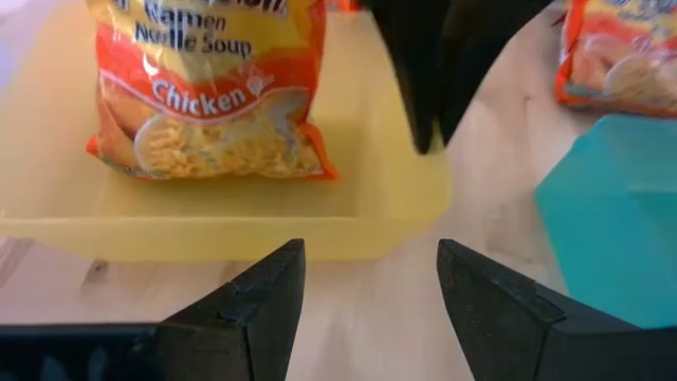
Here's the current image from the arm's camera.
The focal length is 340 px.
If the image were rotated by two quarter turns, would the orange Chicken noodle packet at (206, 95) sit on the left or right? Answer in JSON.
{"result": "right"}
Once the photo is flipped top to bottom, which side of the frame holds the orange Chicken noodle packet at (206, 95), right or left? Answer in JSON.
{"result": "left"}
